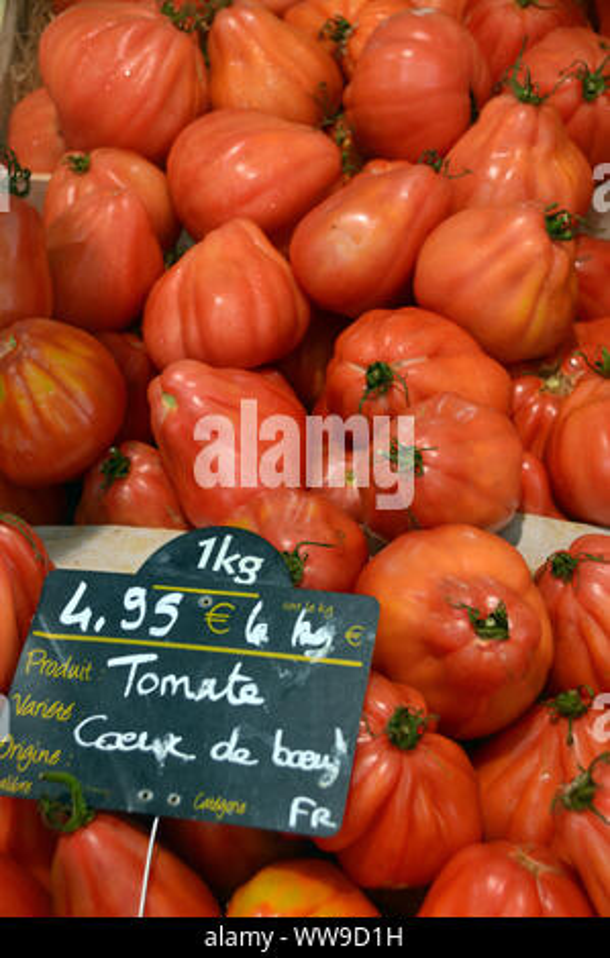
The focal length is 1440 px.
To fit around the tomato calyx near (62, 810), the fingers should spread 2.7 cm.
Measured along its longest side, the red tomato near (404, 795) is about 9.0 cm.
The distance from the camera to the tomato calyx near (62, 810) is 64.0 cm.
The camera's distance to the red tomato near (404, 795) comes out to 64.2 cm.
